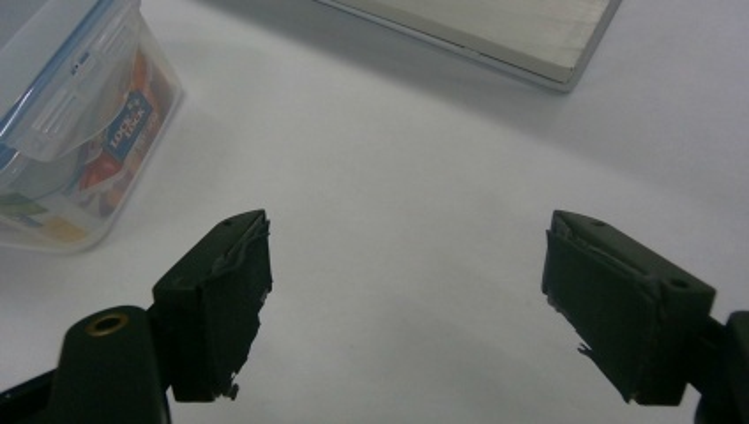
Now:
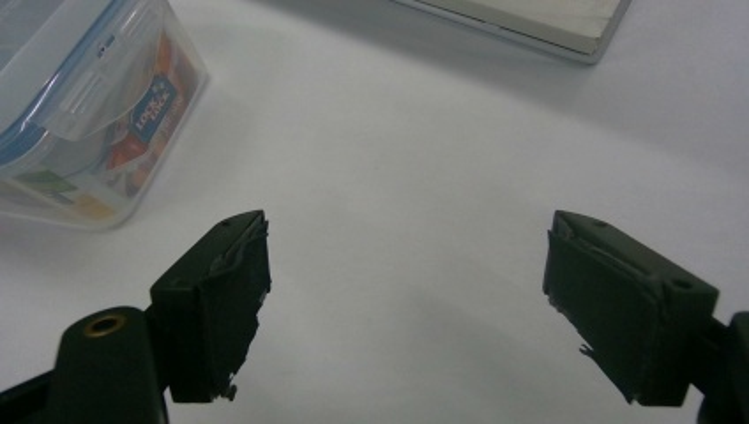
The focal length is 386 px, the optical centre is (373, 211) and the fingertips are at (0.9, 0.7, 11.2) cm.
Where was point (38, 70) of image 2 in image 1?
[9, 88]
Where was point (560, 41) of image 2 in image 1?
[537, 69]
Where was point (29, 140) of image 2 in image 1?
out of view
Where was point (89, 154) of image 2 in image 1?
[61, 175]
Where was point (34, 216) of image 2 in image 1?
out of view
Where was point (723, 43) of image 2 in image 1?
[685, 76]
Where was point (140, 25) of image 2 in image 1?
[115, 42]
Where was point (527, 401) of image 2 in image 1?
[518, 411]
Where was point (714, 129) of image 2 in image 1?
[680, 157]
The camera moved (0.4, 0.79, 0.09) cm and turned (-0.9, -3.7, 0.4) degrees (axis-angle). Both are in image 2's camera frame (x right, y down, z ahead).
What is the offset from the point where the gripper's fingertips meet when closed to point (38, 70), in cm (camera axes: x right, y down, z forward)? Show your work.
In image 1: (9, 88)
Lens distortion: small
Corrected for the turn = (9, 88) rotated by (0.9, 3.7, -0.4) degrees = (51, 91)
Shift in y = 91 - 70 = 21 px
Pixels from centre = 91 - 211 = -120 px
Depth = (focal length * move down - pixels from centre * move ahead) / shift = (386 * 0.79 - (-120) * 0.09) / 21 = (304.94 - (-10.8)) / 21 = 315.74 / 21 = 15.0 cm
Right of the camera: about -13.2 cm
Down from the camera: about -5.5 cm
Offset = (right, down, depth) - fingertips = (-13.2, -5.5, 15.0) - (0.9, 0.7, 11.2) = (-14.1, -6.2, 3.8) cm
Between the fingers? no
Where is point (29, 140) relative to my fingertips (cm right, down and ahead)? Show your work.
In image 1: out of view, so can't triangulate
Estimated depth: about 14.3 cm
Right of the camera: about -12.9 cm
Down from the camera: about -2.7 cm
Offset = (right, down, depth) - fingertips = (-12.9, -2.7, 14.3) - (0.9, 0.7, 11.2) = (-13.8, -3.4, 3.1) cm
Between the fingers? no
